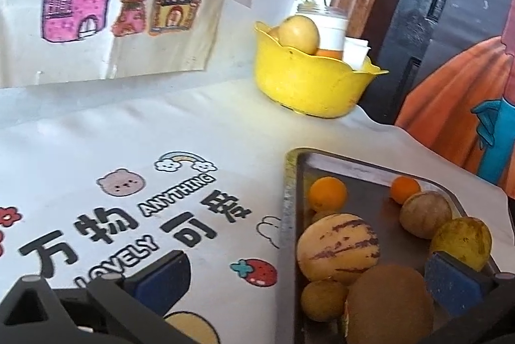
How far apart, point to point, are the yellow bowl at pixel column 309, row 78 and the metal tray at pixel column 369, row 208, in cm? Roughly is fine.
22 cm
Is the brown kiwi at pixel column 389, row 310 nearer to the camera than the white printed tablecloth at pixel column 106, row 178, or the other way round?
the brown kiwi
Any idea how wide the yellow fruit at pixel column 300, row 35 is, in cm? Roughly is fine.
6 cm
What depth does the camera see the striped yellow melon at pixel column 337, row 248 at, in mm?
217 mm
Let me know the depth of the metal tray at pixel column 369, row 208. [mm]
363 mm
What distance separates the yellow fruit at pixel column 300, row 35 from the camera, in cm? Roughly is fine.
46 cm
